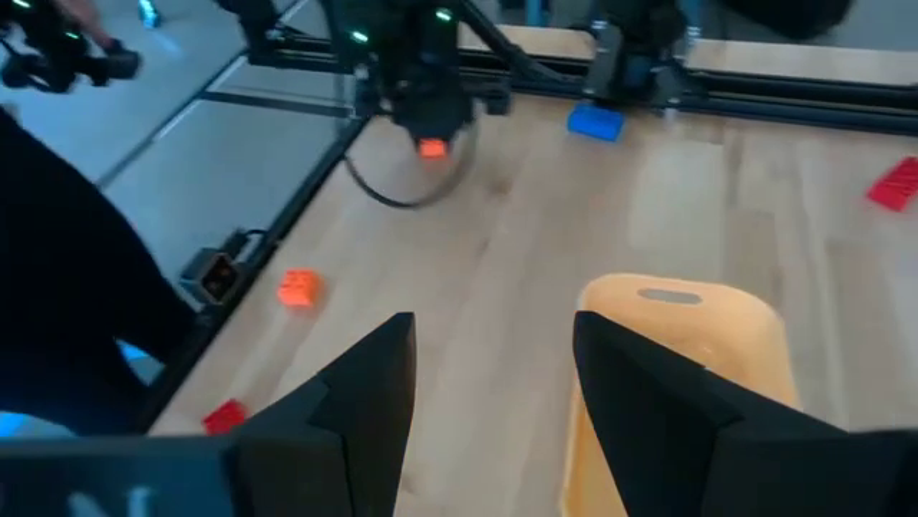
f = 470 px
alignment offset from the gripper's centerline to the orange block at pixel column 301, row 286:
Left 175mm, then down 146mm.
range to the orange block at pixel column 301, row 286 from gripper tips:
418mm.
